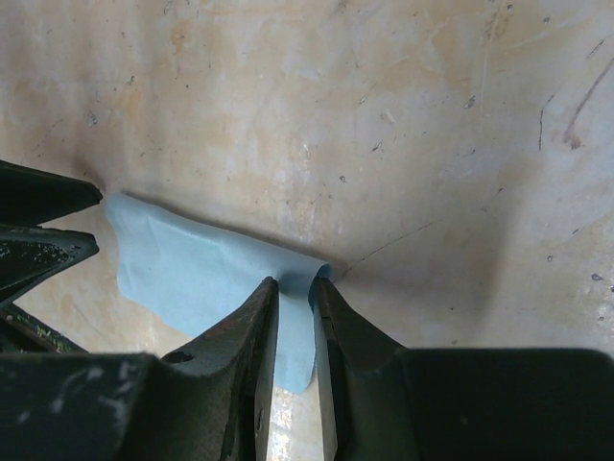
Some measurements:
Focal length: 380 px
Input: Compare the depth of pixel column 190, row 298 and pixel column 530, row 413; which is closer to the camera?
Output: pixel column 530, row 413
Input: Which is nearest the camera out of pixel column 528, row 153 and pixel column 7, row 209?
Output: pixel column 528, row 153
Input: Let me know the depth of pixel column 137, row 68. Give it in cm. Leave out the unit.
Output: 19.0
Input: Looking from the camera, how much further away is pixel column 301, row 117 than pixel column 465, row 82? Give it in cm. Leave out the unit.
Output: 3.1
